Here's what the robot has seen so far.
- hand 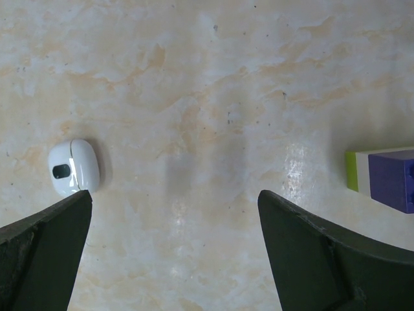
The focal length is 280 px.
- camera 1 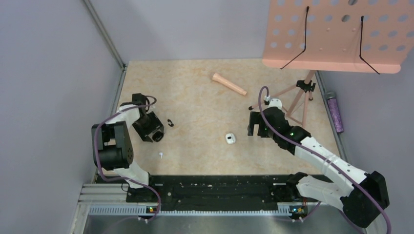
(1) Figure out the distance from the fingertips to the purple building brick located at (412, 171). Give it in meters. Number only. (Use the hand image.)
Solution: 0.135
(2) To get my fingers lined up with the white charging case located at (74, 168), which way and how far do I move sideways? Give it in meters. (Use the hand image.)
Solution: left: 0.092
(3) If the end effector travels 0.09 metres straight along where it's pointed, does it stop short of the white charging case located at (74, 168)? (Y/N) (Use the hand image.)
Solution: N
